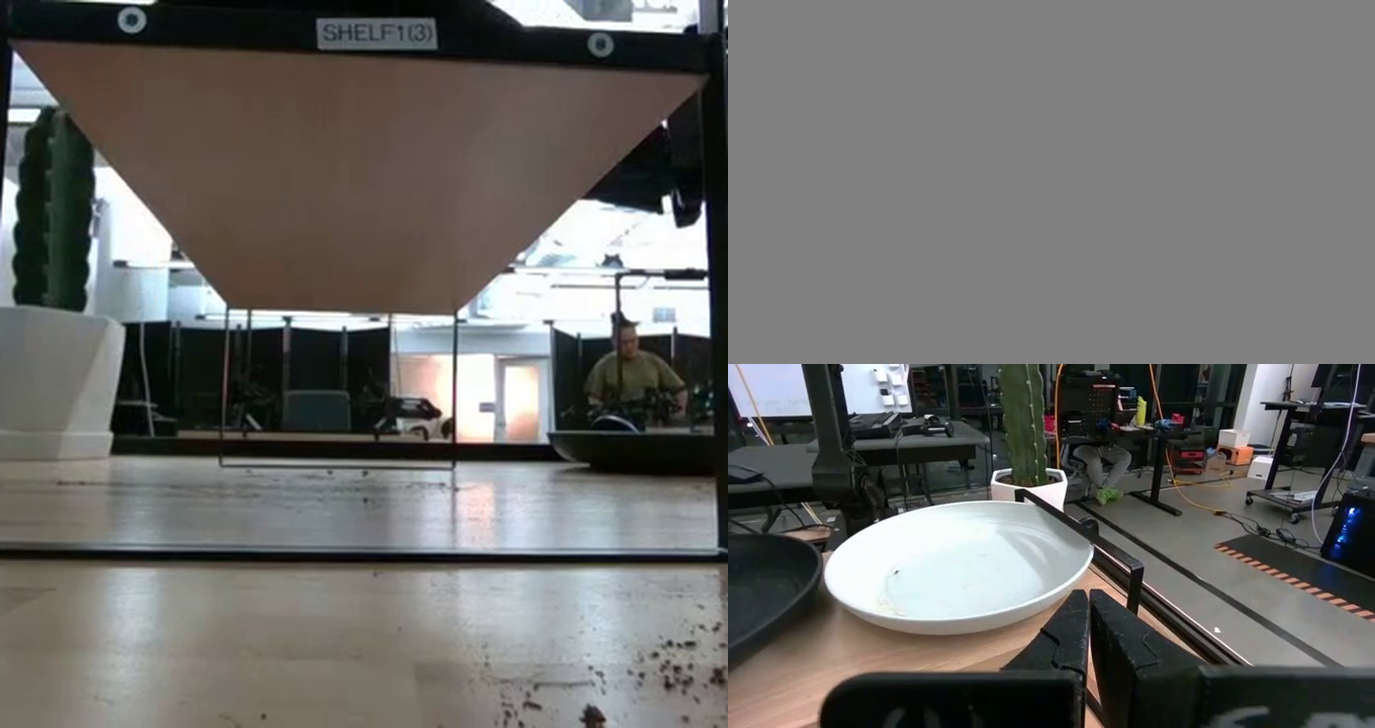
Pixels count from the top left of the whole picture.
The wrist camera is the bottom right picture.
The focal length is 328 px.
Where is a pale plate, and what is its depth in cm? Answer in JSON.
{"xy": [962, 567], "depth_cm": 27.0}
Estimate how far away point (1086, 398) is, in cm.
223.2
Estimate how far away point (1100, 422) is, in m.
2.339
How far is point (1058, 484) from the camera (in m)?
0.546
